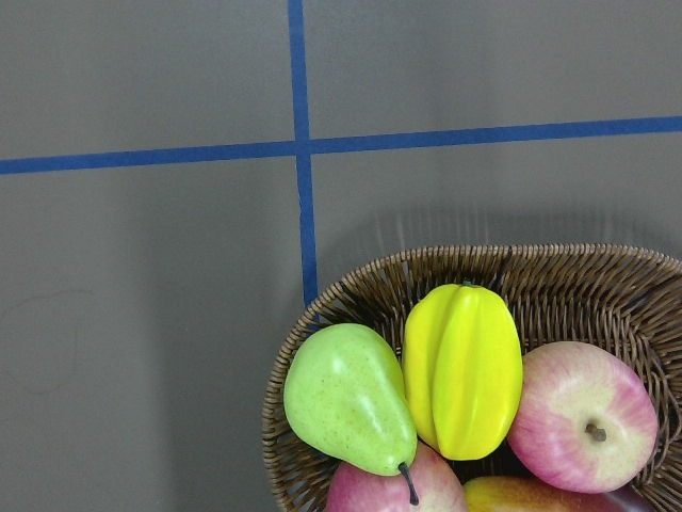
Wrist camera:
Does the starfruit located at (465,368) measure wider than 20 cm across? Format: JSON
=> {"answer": false}
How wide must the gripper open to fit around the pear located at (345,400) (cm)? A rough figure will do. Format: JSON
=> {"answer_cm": 7}
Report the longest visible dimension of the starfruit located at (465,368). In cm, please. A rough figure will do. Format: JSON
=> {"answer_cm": 10}
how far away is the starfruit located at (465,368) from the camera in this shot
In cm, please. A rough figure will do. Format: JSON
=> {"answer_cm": 27}
